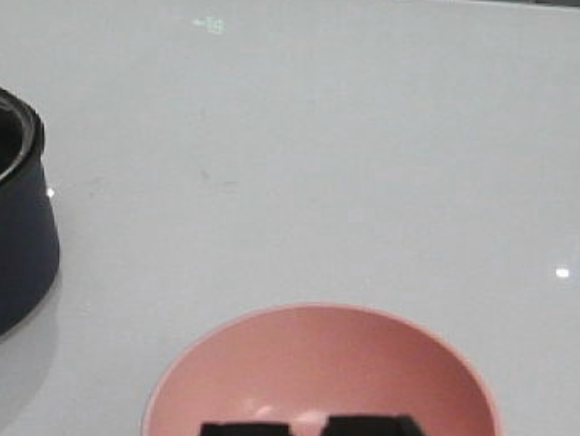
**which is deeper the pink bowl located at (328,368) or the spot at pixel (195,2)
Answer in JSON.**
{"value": "spot at pixel (195,2)"}

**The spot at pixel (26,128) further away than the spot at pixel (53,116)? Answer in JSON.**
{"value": false}

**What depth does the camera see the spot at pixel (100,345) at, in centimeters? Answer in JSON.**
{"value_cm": 43}

